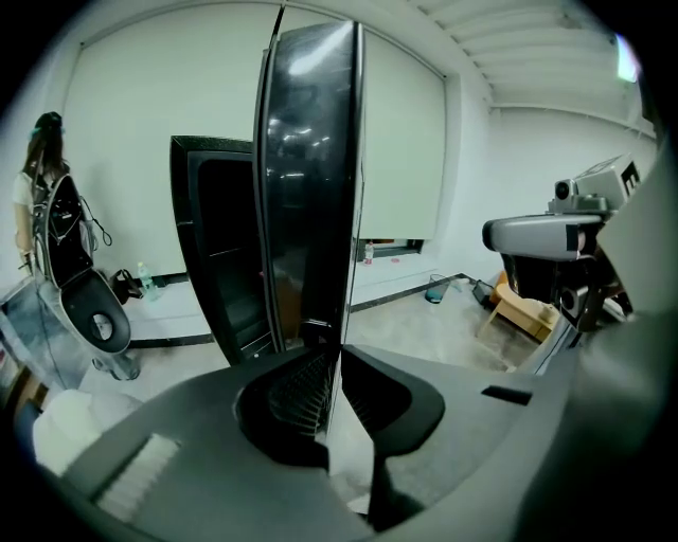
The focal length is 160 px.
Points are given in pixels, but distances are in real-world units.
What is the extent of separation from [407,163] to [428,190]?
384 mm

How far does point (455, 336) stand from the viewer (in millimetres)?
1174

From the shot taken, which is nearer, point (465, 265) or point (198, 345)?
point (198, 345)

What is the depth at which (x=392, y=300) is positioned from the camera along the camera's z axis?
5.217 feet

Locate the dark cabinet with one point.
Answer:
(217,265)

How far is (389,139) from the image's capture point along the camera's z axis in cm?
103.6

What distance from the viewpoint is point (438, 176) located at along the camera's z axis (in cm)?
135.8

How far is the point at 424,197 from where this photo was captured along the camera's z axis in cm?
139.4

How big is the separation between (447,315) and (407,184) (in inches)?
52.97

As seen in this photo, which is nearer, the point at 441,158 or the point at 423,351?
the point at 423,351

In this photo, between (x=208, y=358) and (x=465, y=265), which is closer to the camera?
(x=208, y=358)

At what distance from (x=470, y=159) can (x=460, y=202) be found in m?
0.533

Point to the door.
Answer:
(311, 180)

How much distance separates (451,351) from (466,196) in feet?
5.439

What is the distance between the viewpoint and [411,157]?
3.832 ft

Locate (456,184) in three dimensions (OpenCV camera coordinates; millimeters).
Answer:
(1221, -858, 1310)

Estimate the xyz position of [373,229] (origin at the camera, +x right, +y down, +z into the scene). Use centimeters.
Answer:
(30.8, -33.0, 131.7)

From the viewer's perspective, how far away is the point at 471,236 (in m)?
1.830

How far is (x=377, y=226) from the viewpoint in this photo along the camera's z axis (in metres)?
1.319
